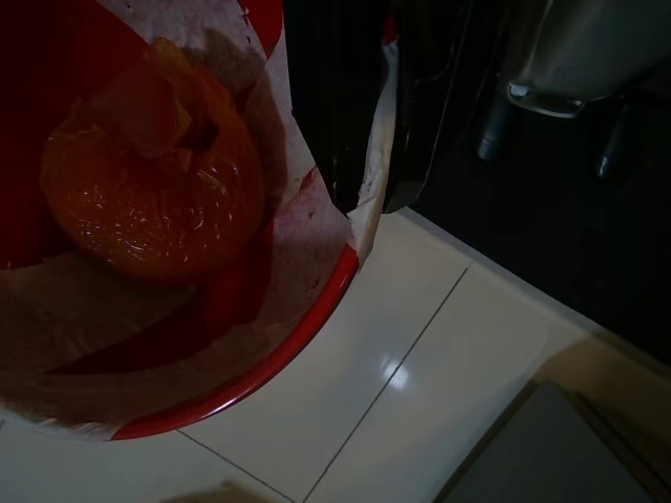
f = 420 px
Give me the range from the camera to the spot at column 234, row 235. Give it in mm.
Roughly 183 millimeters.
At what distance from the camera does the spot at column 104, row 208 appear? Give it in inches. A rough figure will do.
Roughly 7 inches.
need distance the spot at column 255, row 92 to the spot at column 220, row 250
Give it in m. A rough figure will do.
Roughly 0.08 meters.
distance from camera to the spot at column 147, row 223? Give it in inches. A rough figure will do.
Roughly 7 inches.
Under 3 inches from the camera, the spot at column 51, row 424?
No.
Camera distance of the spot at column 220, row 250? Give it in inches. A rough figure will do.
Roughly 7 inches.
